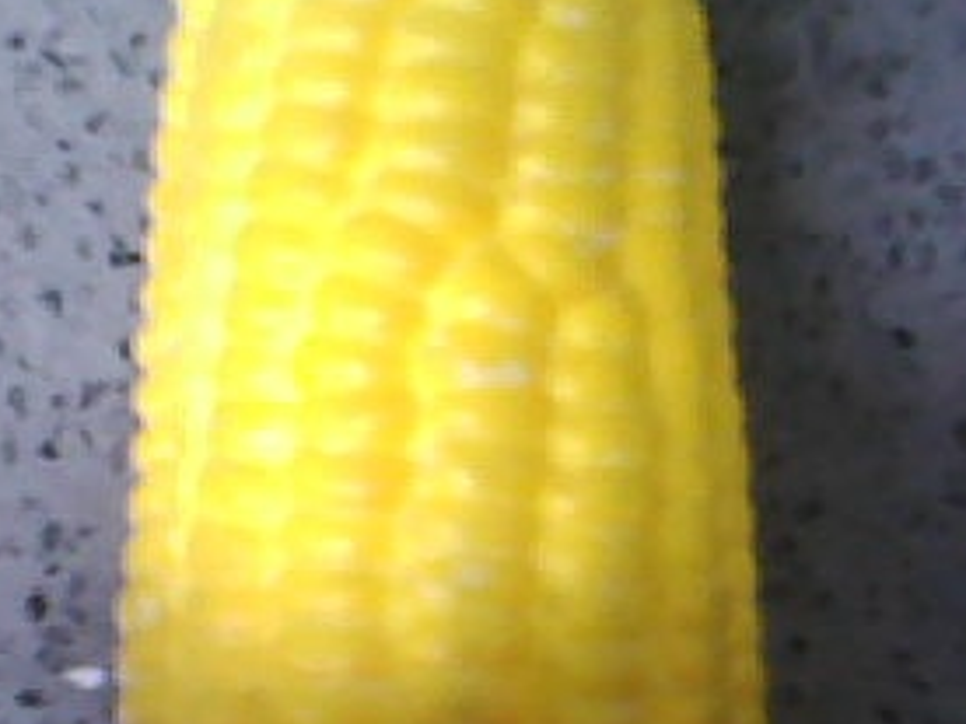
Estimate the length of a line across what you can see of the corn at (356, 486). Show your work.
Real span ≈ 4.4 cm
Edges: (134, 486), (747, 486)
Span in pixels = 747 − 134 = 613 px
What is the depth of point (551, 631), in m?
0.113
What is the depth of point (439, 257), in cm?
11.4
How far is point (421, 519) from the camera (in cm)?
11.1
